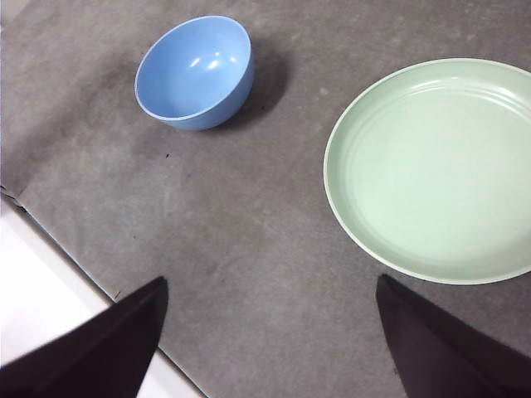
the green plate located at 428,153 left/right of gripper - right
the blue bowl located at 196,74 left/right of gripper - left
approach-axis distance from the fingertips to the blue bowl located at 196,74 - 14.5 inches
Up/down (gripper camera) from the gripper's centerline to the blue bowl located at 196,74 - up
